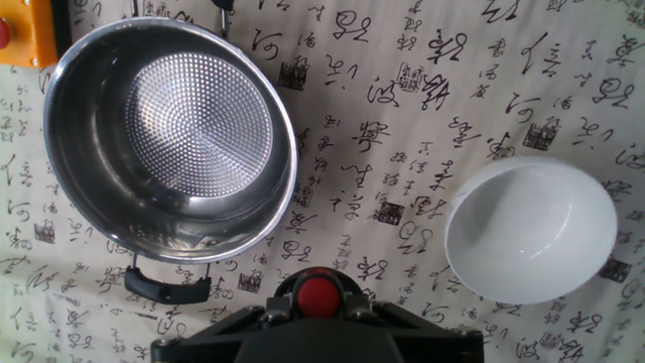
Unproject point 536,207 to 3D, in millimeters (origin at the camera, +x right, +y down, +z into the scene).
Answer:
(228, 32, 495)

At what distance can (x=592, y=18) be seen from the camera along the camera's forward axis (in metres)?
0.425

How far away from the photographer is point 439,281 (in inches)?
21.64

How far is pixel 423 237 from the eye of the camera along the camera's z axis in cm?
53.3

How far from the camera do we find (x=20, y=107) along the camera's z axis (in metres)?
0.525

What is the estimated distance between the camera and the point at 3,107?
0.527 m

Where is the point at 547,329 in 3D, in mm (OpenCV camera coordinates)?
(265, 181, 546)

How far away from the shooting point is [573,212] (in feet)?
1.558

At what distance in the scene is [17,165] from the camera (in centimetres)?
55.6

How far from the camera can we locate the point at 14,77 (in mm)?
511

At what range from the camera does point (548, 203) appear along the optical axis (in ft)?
1.605
